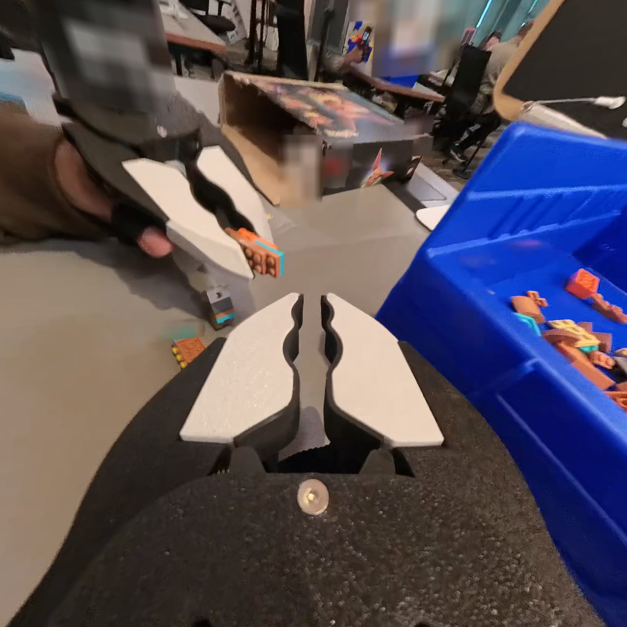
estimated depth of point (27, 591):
11.5 cm.
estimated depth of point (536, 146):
10.7 cm.
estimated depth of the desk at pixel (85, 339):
18.8 cm.
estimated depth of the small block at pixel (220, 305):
20.4 cm.
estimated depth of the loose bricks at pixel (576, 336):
16.8 cm.
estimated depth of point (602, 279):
26.8 cm.
